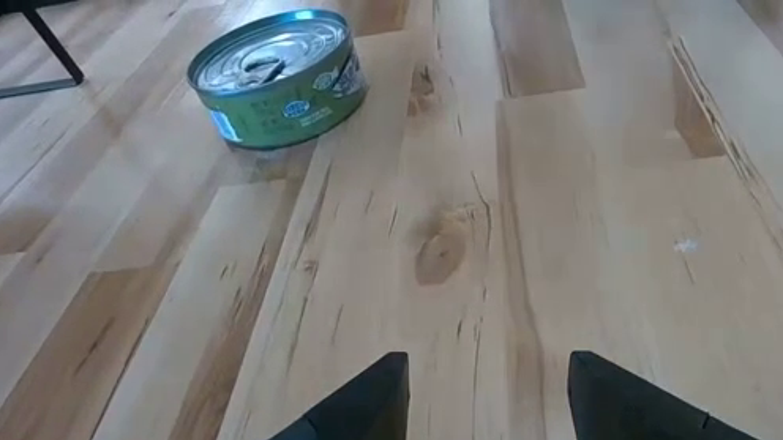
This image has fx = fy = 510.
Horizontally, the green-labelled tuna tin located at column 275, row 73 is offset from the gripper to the left.
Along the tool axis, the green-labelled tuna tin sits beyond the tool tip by 16.7 centimeters.
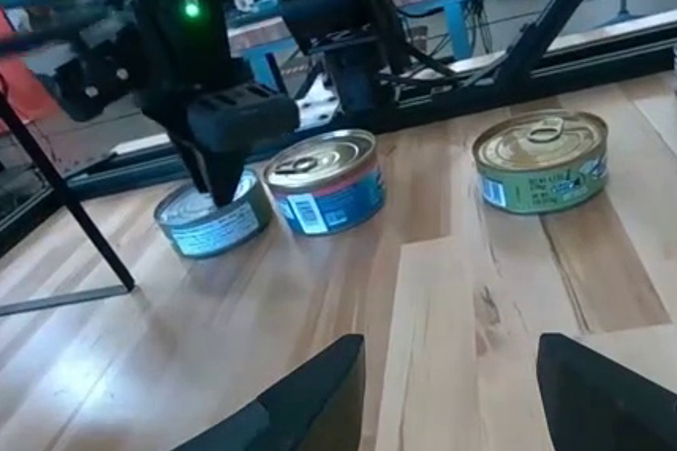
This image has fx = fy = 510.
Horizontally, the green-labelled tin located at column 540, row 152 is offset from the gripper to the right.
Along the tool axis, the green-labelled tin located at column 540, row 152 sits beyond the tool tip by 22.6 centimeters.
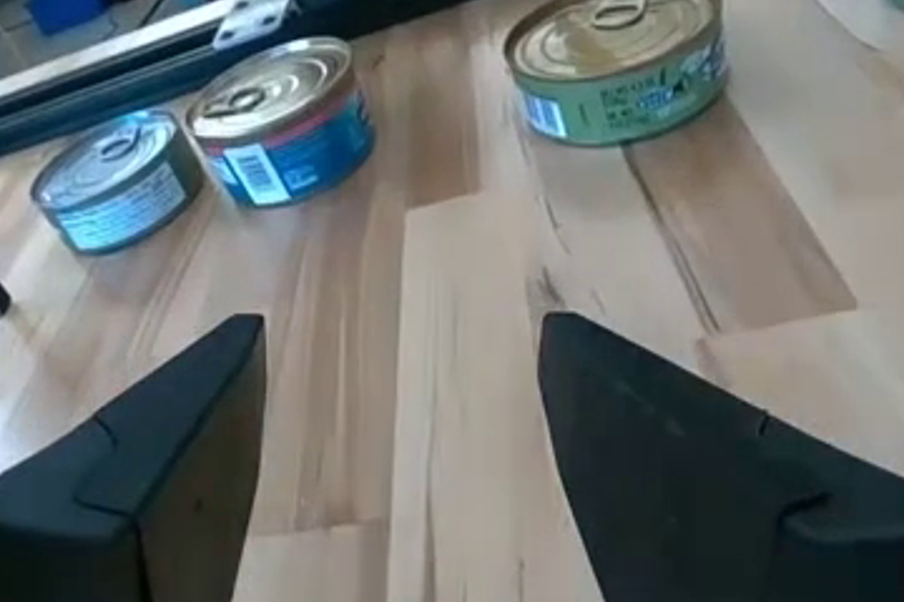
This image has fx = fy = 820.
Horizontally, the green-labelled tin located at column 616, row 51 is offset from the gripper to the right.
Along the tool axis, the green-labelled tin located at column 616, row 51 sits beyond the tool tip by 21.7 centimeters.
